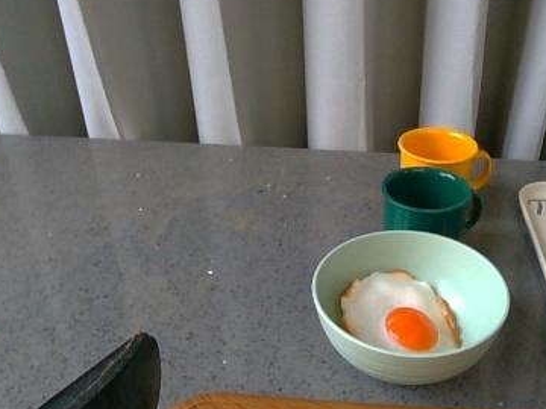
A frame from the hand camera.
width of the green bowl? Measure in centimetres. Digits only. 12.3
How far away does the green bowl sit from the point where this was shot? Measure in centimetres. Digits only. 43.1
